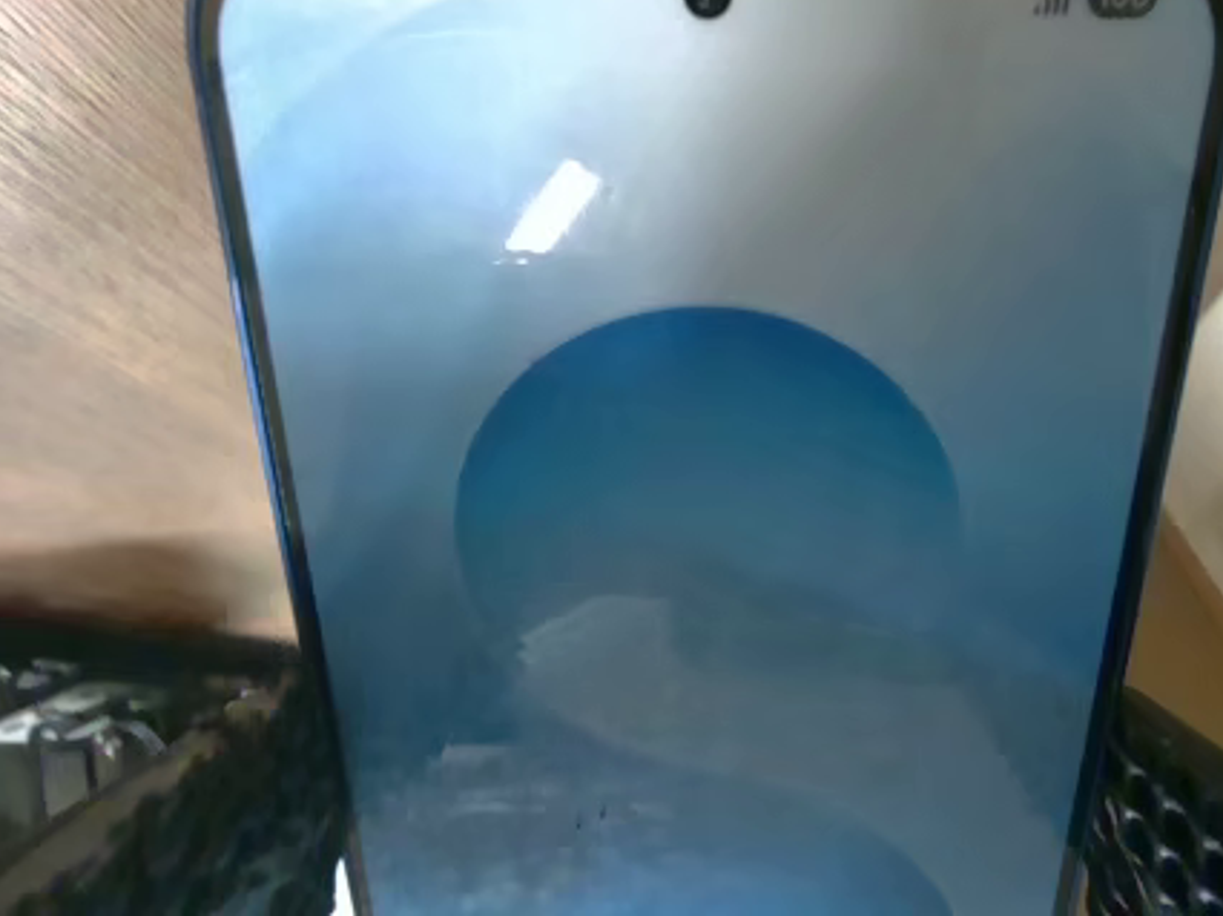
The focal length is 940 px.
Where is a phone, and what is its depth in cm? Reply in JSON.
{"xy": [719, 193], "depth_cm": 7.2}
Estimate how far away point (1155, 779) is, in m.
0.077
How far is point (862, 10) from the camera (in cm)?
6.7
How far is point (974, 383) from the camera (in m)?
0.076
